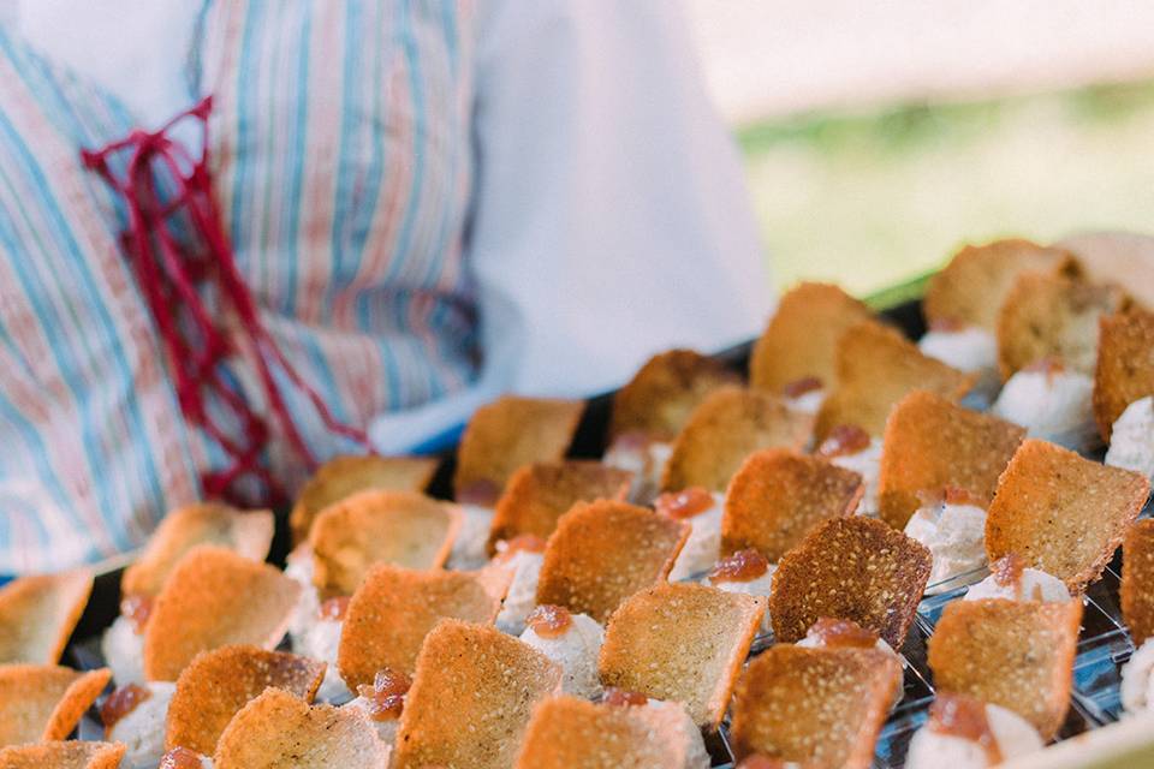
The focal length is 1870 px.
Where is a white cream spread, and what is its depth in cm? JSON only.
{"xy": [1051, 406], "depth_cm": 74.8}
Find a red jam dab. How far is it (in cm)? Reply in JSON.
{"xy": [842, 635], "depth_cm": 62.1}
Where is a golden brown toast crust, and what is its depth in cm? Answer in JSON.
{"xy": [682, 645], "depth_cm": 64.1}
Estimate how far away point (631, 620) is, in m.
0.65
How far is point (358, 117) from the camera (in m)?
0.83
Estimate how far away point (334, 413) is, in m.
0.89
